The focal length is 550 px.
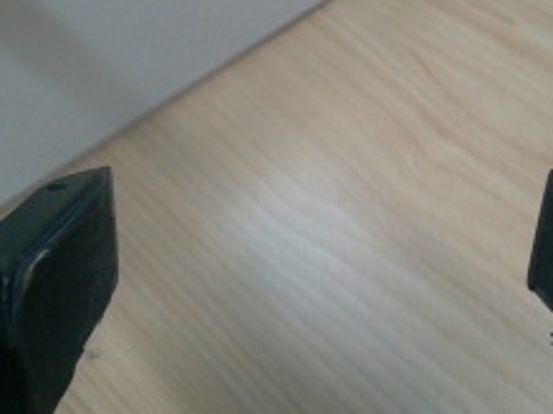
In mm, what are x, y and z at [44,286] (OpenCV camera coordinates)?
(-28, 9, 65)

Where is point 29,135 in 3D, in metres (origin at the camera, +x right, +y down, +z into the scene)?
(-0.094, -0.028, 0.207)

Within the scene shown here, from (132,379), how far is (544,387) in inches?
5.55

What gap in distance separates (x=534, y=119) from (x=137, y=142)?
18.2 centimetres

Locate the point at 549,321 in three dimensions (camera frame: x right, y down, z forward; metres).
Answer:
(0.100, 0.042, 0.204)

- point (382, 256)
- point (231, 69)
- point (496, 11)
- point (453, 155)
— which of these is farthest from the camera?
point (496, 11)

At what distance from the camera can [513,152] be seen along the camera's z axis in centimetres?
24.4

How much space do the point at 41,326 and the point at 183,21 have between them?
18.3 cm

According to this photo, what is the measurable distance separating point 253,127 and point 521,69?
138 mm

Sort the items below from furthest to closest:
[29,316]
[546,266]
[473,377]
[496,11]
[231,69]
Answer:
[496,11], [231,69], [473,377], [546,266], [29,316]

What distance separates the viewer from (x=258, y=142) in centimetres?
24.4

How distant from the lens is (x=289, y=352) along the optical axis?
7.75 inches

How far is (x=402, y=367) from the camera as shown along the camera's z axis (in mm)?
195

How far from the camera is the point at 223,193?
0.23 metres

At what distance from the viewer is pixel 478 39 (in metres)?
0.28

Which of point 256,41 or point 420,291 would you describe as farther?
point 256,41

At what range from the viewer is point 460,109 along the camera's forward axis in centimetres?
25.6

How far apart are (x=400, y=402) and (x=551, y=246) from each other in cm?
12.0

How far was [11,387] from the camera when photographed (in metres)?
0.06

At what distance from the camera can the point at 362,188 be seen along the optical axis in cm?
23.3

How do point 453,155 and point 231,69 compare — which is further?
point 231,69

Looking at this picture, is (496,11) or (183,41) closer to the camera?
(183,41)

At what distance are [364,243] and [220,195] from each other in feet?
0.20
